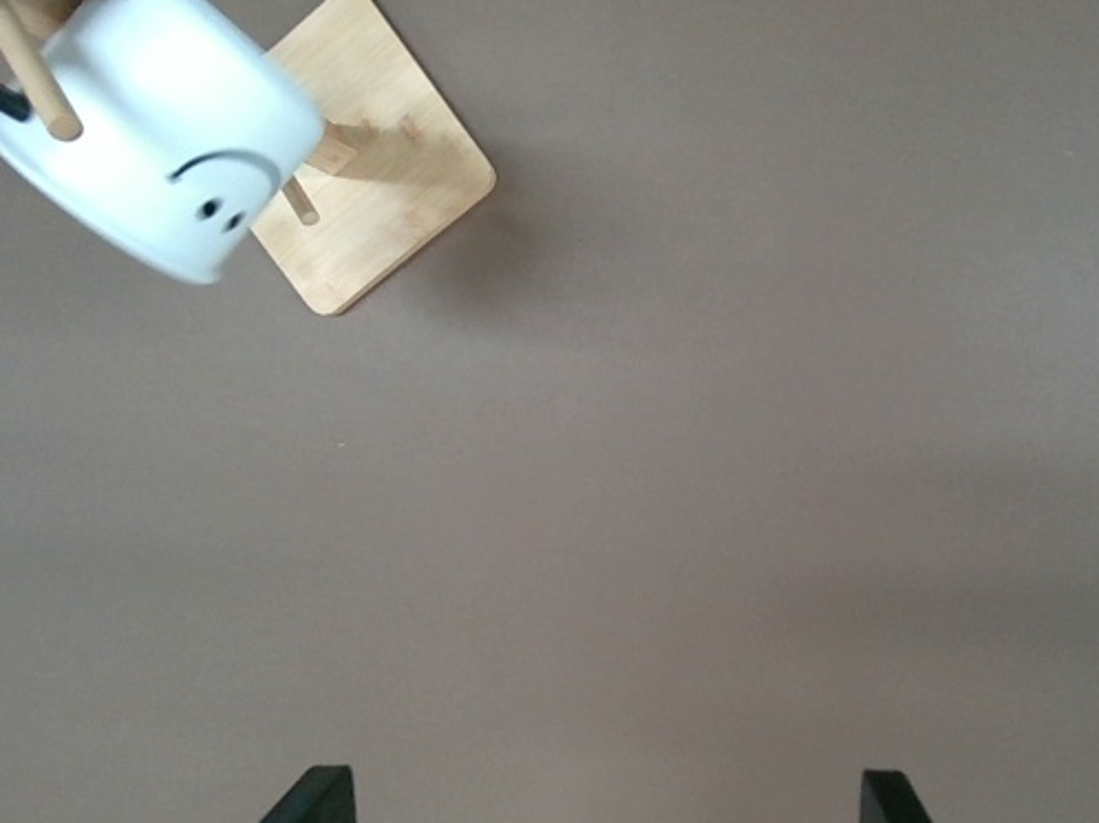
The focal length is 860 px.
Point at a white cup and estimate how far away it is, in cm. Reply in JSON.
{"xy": [197, 129], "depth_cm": 31.5}
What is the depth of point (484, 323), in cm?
59.9
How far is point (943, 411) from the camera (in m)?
0.59
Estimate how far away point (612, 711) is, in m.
0.63
